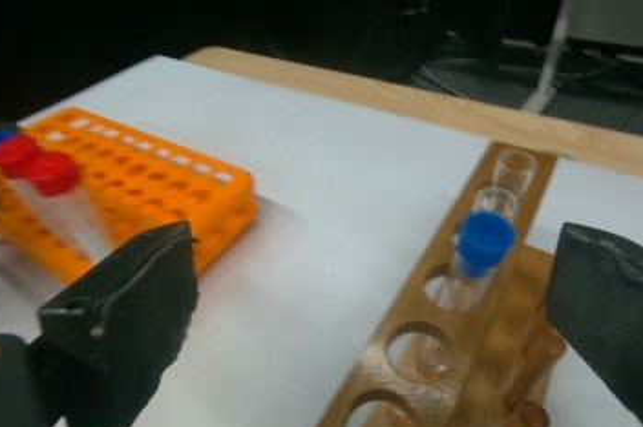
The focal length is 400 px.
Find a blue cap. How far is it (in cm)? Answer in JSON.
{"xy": [488, 232], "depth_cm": 12.4}
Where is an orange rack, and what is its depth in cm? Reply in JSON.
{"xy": [158, 185], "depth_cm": 27.9}
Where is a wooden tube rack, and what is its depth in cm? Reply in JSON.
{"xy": [426, 415], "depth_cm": 12.1}
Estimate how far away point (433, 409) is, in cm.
12.2
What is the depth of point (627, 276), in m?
0.067
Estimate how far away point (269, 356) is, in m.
0.231
